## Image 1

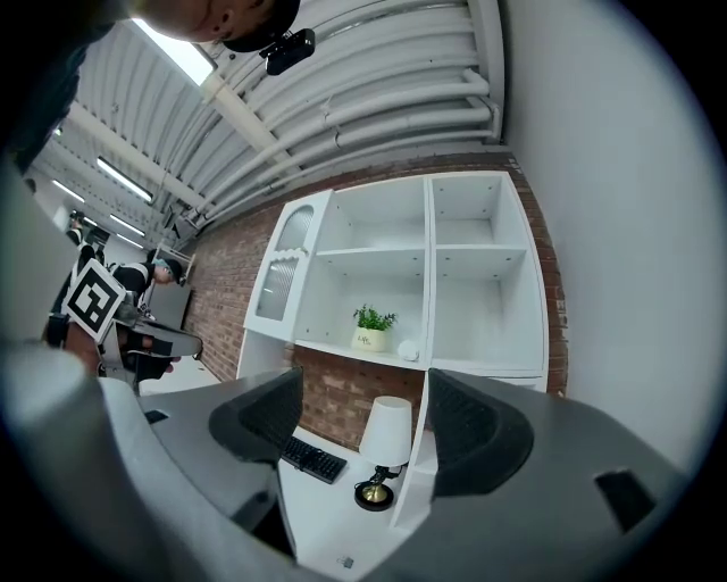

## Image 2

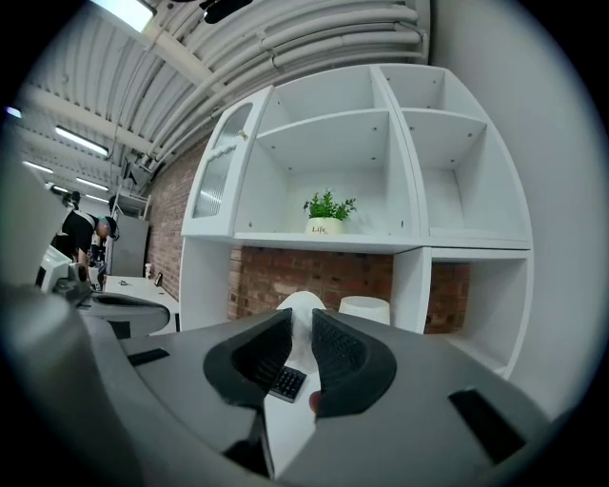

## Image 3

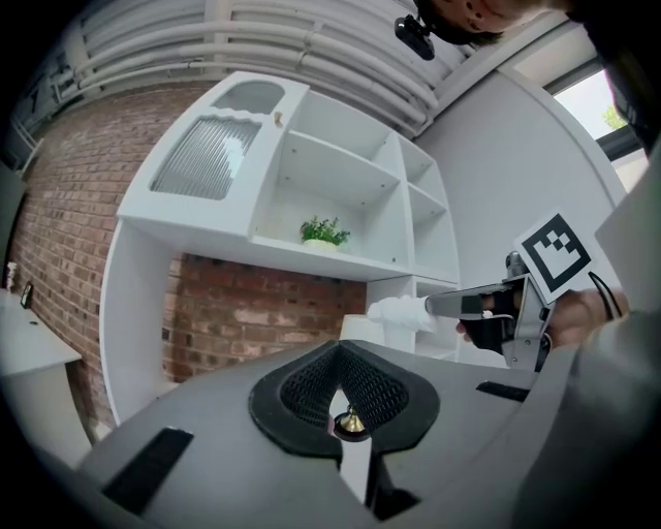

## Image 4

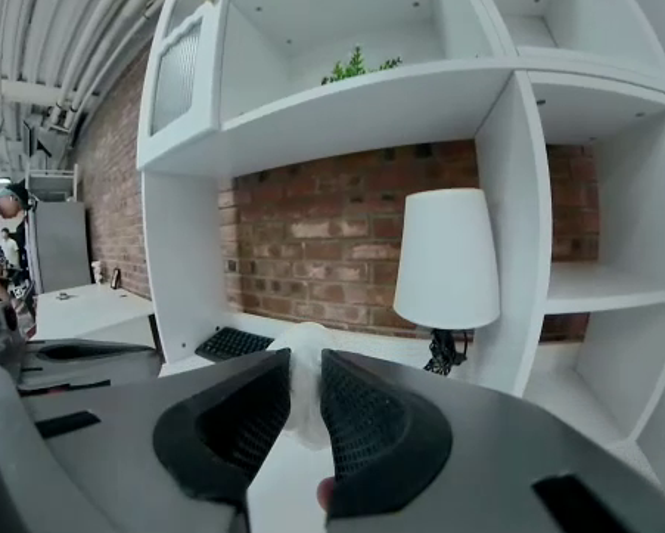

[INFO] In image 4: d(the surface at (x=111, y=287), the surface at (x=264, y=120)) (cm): 183
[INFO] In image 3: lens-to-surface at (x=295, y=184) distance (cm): 54
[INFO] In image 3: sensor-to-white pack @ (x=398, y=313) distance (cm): 22
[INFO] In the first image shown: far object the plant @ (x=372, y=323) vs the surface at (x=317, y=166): surface at (x=317, y=166)
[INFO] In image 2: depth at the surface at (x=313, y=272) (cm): 57
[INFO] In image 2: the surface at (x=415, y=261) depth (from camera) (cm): 22
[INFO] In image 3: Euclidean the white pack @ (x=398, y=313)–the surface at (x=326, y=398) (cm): 16
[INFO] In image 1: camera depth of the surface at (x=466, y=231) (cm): 68
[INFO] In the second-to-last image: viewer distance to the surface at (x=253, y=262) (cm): 44
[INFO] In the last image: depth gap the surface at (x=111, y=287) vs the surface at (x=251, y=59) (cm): 88
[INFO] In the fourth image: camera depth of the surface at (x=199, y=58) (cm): 26
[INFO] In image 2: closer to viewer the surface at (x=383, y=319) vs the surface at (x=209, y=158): surface at (x=383, y=319)
